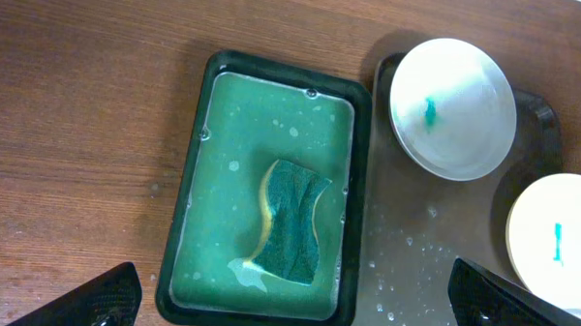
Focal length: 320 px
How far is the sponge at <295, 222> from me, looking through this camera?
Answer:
32.4 cm
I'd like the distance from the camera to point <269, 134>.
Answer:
36.3 cm
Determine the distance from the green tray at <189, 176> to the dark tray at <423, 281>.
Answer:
29.4 cm
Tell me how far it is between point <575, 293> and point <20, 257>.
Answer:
64.5 cm
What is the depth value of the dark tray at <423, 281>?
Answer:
36.5 cm
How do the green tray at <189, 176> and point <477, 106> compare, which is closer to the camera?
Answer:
The green tray at <189, 176>
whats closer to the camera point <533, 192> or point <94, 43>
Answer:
Point <94, 43>
